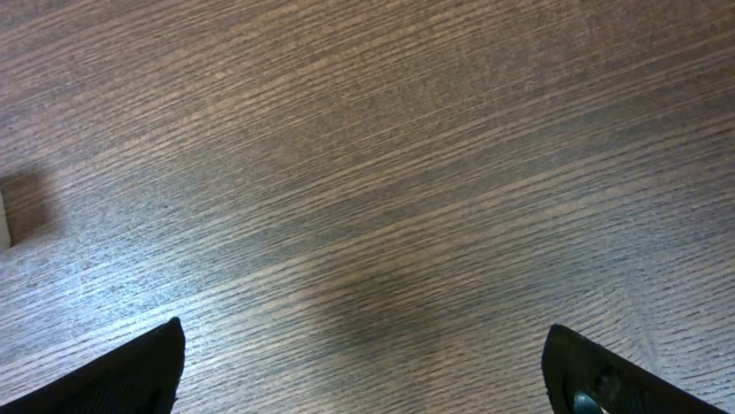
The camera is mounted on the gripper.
Work out whether the point at (x=138, y=97) or the point at (x=539, y=392) is the more distant one. The point at (x=138, y=97) is the more distant one.
Judge whether the point at (x=353, y=346) lies more than 8cm away from the camera. Write 1 for yes and 0 for no. 1
Give me the depth of the point at (x=54, y=263). No need to be exact. Around 15cm.
